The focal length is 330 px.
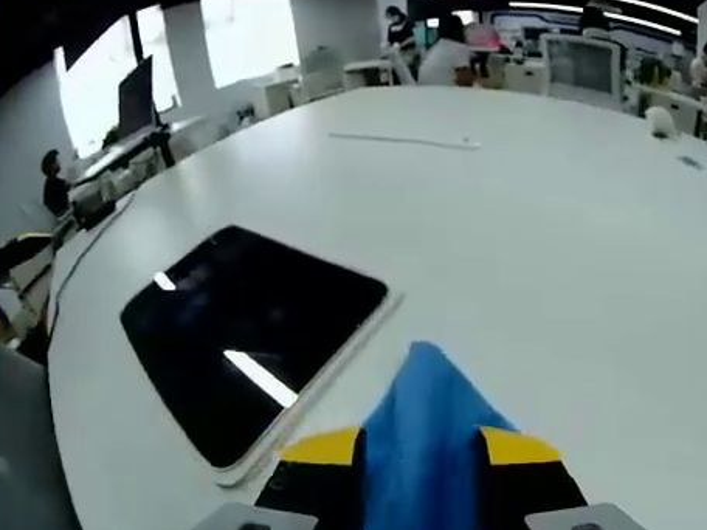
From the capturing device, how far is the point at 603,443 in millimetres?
104

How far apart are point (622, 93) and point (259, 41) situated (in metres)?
5.219

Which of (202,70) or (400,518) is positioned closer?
(400,518)

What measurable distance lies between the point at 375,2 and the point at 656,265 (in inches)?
288.52

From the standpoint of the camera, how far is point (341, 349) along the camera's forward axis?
180 mm

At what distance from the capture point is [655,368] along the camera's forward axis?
0.122 m

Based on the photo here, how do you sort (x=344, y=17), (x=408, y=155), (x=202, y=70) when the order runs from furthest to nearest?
(x=344, y=17), (x=202, y=70), (x=408, y=155)

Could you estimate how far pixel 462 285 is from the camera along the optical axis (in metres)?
0.209

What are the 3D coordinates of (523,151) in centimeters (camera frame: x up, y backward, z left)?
(16.3, -39.2, -22.9)

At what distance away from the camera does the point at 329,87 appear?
125.34 inches

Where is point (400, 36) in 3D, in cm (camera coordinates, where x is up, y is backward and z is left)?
(307.2, -359.4, -50.1)

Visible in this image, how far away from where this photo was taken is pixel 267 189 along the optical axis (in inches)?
16.42

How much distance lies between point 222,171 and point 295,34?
5708mm

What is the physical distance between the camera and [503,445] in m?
0.081

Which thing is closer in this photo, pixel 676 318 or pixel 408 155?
pixel 676 318

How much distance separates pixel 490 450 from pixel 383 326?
4.68 inches

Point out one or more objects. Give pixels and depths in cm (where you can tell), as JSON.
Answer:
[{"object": "blue cleaning cloth", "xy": [424, 464], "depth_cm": 10.0}, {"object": "mirror", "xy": [247, 337]}, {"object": "white table", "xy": [616, 293], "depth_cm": 17.2}]

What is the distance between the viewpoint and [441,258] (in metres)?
0.238
